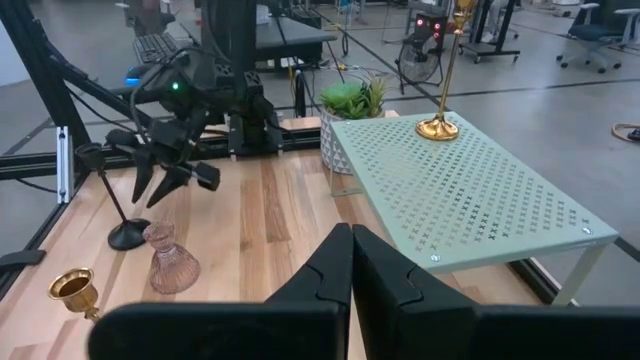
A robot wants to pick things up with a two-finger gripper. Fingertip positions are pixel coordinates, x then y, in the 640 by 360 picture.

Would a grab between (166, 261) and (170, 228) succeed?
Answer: Yes

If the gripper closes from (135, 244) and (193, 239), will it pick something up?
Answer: Yes

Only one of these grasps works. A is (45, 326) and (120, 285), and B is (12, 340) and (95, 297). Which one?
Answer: A

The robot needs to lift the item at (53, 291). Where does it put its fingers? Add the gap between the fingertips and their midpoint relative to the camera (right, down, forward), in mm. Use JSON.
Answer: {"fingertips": [[49, 319], [116, 286]], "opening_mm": 52, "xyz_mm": [-212, 109, 290]}

